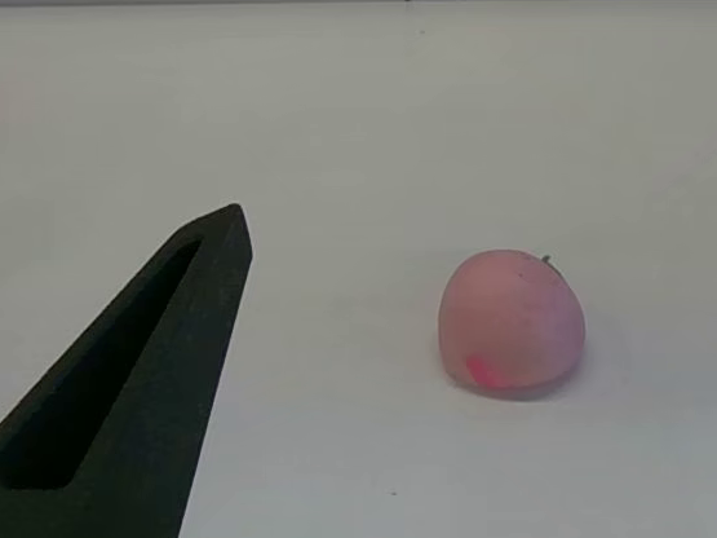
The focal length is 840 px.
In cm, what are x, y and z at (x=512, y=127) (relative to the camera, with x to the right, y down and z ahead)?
(9.9, -9.0, 52.4)

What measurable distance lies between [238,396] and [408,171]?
187 millimetres

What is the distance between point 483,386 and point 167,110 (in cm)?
33.9

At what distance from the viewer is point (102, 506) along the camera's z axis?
3.15 inches

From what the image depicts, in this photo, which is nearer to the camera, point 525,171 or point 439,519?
point 439,519

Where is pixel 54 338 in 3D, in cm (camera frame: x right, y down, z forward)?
(-14.0, 3.3, 42.0)

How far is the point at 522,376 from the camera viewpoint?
0.340m

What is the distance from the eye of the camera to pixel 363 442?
34.3 cm

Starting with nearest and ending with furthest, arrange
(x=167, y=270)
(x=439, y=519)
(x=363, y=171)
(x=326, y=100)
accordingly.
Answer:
(x=167, y=270) < (x=439, y=519) < (x=363, y=171) < (x=326, y=100)

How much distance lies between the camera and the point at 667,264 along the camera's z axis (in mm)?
402

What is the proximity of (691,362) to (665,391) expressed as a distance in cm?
2.2

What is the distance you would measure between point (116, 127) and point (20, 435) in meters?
0.520

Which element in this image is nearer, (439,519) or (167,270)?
(167,270)

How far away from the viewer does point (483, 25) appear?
0.648m

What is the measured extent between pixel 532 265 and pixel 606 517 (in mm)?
105

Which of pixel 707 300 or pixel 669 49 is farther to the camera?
pixel 669 49

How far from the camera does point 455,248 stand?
0.434 m

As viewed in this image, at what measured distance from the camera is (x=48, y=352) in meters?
0.412

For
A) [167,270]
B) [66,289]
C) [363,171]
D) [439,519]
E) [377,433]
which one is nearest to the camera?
[167,270]

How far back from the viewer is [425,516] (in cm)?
31.1

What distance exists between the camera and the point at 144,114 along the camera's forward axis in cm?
58.9

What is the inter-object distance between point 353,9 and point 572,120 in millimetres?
254

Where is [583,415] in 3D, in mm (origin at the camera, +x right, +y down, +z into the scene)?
(93, 61, 336)
